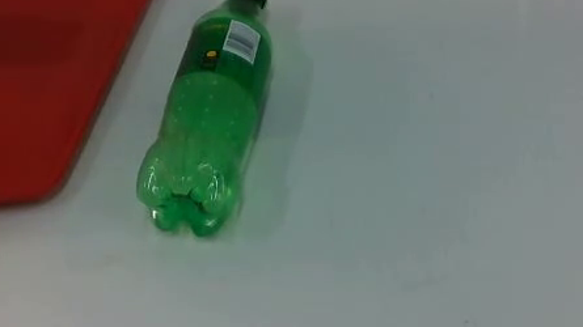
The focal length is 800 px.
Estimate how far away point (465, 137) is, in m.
0.558
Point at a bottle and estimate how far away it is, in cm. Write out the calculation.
Position in the image: (191, 169)
Opposite edges: (169, 92), (260, 114)
Size in pixels = √((260 - 169)² + (114 - 92)²) = 94 px
Real size ≈ 6.2 cm
Distance = focal length × real size / size in pixels = 800 × 6.2 / 94 = 52.8 cm
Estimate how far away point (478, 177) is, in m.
0.534
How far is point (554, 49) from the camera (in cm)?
61.6
